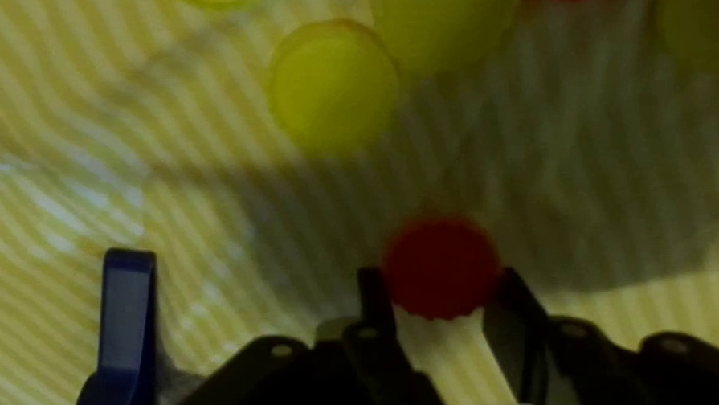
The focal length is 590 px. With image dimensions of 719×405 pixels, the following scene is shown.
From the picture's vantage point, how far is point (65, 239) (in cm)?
16.6

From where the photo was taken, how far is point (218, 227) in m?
0.163

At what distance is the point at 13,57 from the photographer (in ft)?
0.440

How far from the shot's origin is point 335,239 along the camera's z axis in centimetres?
16.5

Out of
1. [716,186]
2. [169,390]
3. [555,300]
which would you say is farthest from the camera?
[169,390]

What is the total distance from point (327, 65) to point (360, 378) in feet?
0.230

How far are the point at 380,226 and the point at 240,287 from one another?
0.047 m

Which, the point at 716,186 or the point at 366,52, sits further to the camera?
the point at 716,186

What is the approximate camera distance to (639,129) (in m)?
0.148

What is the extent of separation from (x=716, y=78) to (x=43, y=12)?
0.152 m

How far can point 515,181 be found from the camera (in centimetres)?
15.6

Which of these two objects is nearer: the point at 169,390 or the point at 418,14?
the point at 418,14

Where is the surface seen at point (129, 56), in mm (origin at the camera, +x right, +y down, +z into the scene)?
(-53, -33, 134)

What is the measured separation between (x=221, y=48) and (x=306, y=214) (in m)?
0.050

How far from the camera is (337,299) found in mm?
177

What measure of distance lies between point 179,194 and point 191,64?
38 millimetres

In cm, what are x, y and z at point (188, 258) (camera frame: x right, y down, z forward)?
(-5.0, 1.6, 16.9)

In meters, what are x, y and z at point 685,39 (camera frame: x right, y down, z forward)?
(0.071, -0.035, 0.134)

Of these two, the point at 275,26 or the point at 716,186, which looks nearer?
the point at 275,26

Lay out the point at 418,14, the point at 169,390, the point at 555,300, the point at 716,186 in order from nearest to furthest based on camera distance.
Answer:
1. the point at 418,14
2. the point at 716,186
3. the point at 555,300
4. the point at 169,390

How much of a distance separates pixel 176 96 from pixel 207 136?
0.012m

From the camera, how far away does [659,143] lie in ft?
0.491

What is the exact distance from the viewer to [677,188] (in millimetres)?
157
